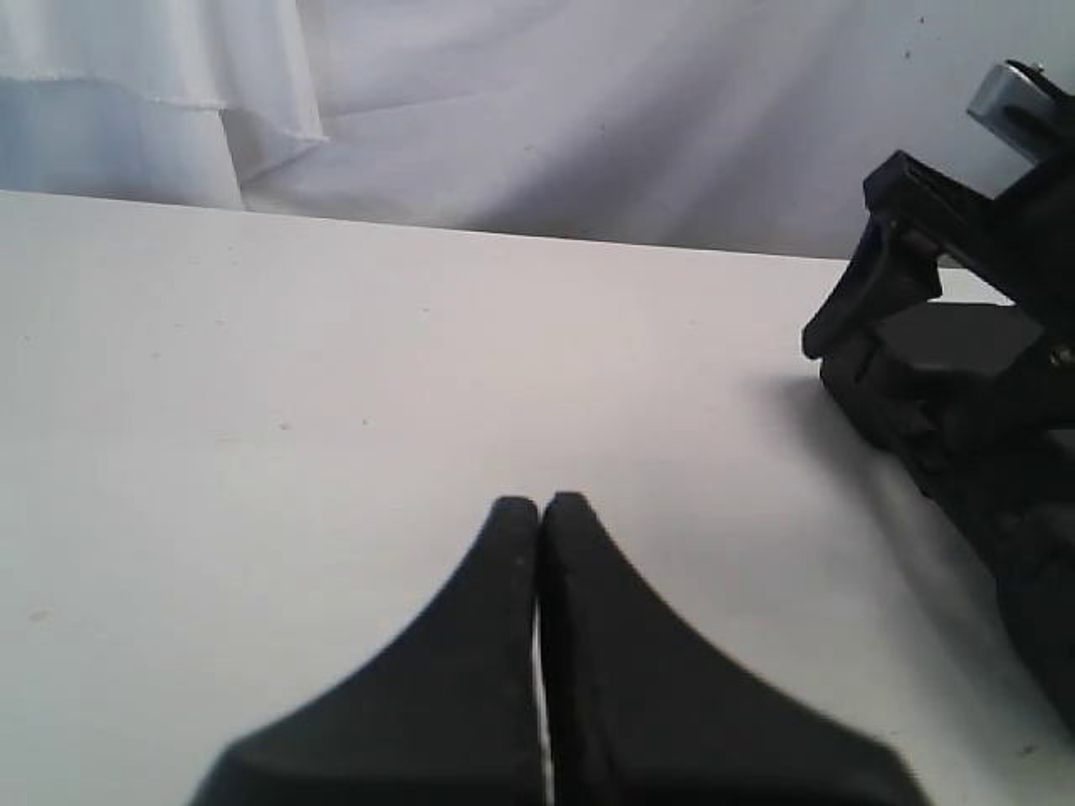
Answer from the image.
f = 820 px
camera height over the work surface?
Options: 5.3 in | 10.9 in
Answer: 10.9 in
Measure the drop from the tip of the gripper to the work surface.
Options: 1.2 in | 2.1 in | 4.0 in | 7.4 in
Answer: 7.4 in
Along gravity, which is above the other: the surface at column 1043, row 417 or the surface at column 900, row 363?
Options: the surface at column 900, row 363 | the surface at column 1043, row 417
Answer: the surface at column 1043, row 417
